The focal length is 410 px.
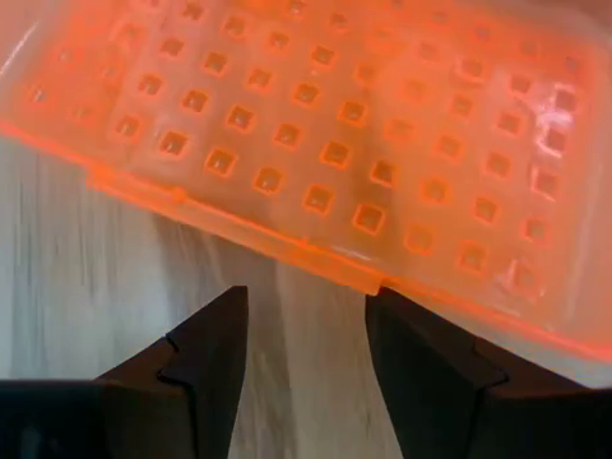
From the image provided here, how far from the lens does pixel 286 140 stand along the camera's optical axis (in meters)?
0.14

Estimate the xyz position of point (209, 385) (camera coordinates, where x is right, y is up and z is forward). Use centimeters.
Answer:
(-1.5, -2.5, 6.5)

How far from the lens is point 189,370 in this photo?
0.06 meters

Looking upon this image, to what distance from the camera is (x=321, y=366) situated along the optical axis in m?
0.13

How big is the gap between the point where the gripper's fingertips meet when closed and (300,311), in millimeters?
26

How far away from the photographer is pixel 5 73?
14.1 cm

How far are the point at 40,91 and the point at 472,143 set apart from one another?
6.08 inches

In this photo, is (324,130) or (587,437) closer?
(587,437)

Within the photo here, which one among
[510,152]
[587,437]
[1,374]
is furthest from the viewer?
[510,152]

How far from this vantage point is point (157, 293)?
0.435 ft

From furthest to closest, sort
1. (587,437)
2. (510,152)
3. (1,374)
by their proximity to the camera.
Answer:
(510,152), (1,374), (587,437)

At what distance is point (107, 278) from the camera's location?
0.13 metres

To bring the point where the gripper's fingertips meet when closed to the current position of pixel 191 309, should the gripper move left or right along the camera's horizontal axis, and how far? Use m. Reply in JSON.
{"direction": "left", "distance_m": 0.038}

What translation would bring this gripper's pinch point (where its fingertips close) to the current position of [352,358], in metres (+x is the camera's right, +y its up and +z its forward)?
(0.014, -0.021, 0.022)

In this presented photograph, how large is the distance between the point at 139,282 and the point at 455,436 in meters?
0.10

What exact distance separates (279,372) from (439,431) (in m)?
0.07

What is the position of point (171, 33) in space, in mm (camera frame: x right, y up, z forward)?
(-49, 71, 147)

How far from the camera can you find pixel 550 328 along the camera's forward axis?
0.452ft

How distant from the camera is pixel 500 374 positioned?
0.06m

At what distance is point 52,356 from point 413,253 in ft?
0.40

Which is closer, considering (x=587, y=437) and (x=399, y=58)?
(x=587, y=437)

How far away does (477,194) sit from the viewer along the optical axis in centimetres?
14.6

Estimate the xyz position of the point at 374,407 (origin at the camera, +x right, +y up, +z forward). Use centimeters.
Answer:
(2.1, -5.5, 12.9)

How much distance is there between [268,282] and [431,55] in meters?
0.10

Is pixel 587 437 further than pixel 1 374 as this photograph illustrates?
No

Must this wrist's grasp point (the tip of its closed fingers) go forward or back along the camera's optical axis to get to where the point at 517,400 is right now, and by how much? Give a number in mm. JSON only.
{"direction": "back", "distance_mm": 57}

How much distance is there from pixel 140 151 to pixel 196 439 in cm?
10.3
